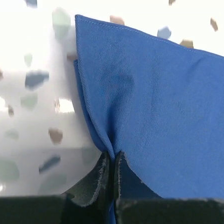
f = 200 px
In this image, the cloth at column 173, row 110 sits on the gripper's right.
